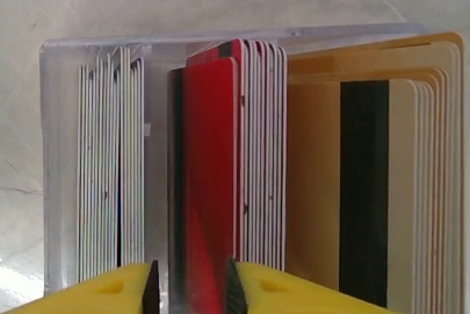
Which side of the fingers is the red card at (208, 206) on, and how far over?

right 4 mm

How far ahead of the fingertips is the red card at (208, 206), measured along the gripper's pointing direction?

25 mm

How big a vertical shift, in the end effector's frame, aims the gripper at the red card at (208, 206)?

up 1 mm

